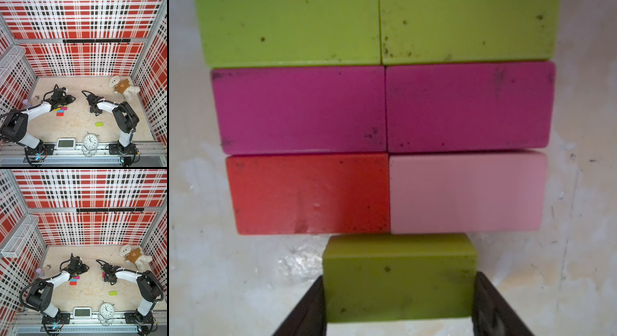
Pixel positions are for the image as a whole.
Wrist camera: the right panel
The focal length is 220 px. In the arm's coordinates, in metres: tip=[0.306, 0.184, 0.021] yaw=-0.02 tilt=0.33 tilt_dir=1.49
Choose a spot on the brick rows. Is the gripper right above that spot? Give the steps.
Brick rows: at (383, 108)
Going straight down, the gripper lands at: (395, 290)
Gap right in the image ≈ -0.005 m
Gap up in the image ≈ 0.071 m
Image right, in the arm's axes = (cos(yaw), sin(yaw)) = (cos(-0.02), sin(-0.02)) = (1.000, -0.020)
Image up, in the arm's axes = (-sin(yaw), cos(yaw)) = (0.020, 1.000)
Move = gap right × image right + gap up × image up = -0.005 × (1.000, -0.020) + 0.071 × (0.020, 1.000) = (-0.004, 0.071) m
New position = tip + move = (0.306, 0.184) + (-0.004, 0.071) = (0.302, 0.255) m
Distance to move = √((-0.004)² + 0.071²) = 0.071 m
Lined up (within 0.02 m)? 0.071 ≥ 0.02, so no
